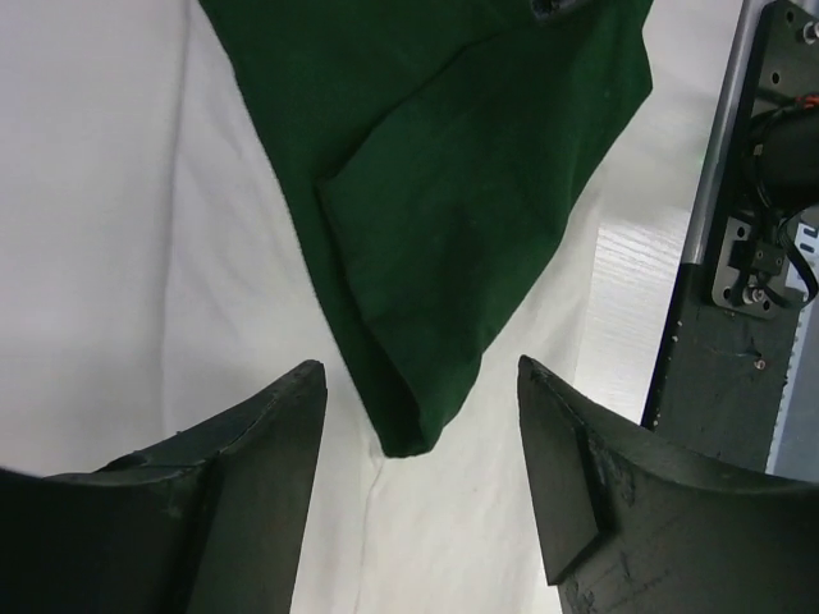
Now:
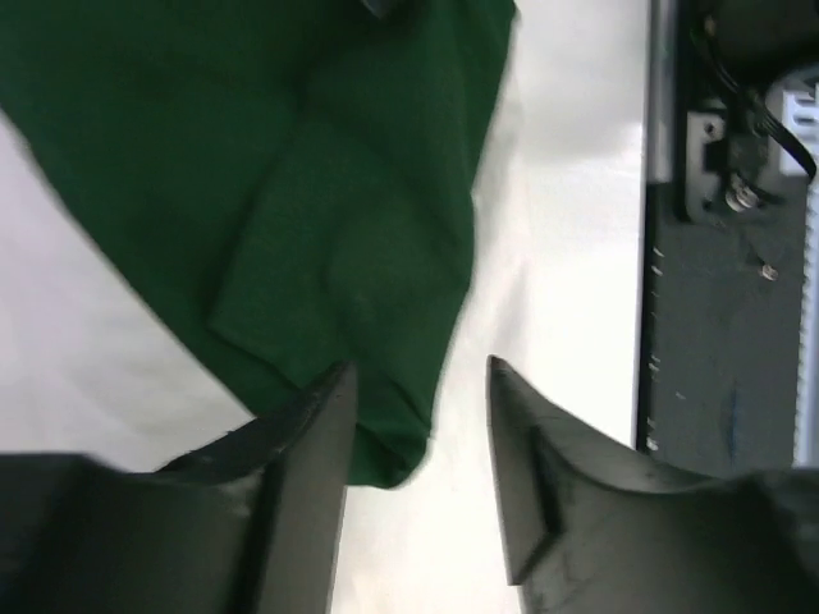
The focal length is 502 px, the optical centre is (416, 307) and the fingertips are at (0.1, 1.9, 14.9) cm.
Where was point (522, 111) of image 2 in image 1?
[607, 173]
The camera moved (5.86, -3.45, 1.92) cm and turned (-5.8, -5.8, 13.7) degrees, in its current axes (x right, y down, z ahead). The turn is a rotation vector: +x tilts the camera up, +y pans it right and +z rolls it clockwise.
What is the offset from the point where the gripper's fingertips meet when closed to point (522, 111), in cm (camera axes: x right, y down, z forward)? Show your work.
In image 1: (607, 173)
Lens distortion: small
Corrected for the turn = (607, 173) rotated by (5.8, 5.8, -13.7) degrees = (629, 58)
Parallax in x = 629 - 522 = 107 px
Pixels from centre = 629 - 416 = 213 px
Depth = (focal length * move right - pixels from centre * move ahead) / parallax = (502 * 5.86 - 213 * 1.92) / 107 = (2941.72 - 408.96) / 107 = 2532.76 / 107 = 23.7 cm
Right of the camera = (x - centre x) * depth / focal length = (522 - 416) * 23.7 / 502 = 5.0 cm
Down from the camera = (y - centre y) * depth / focal length = (111 - 307) * 23.7 / 502 = -9.3 cm
Offset = (right, down, depth) - fingertips = (5.0, -9.3, 23.7) - (0.1, 1.9, 14.9) = (4.9, -11.2, 8.8) cm
Would the fingertips close on that exact spot? no
